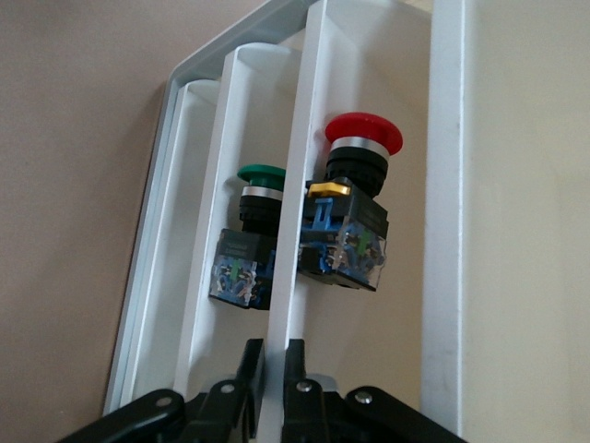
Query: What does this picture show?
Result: It shows a gripper over a white divided tray holding a red push-button switch and a green one.
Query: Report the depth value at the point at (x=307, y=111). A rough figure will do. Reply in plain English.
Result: It's about 158 mm away.
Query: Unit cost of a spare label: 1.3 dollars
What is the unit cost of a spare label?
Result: A spare label costs 1.3 dollars.
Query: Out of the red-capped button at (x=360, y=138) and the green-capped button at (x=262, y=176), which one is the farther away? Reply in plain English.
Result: Farther: the green-capped button
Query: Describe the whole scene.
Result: A white tray divided into compartments sits on a plain brownish surface. Two push-button switches, one with a red mushroom-shaped cap and one with a green cap, lie in separate compartments. The black fingers of a gripper reach in from the bottom edge.
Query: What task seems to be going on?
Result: Picking or sorting push-button switches
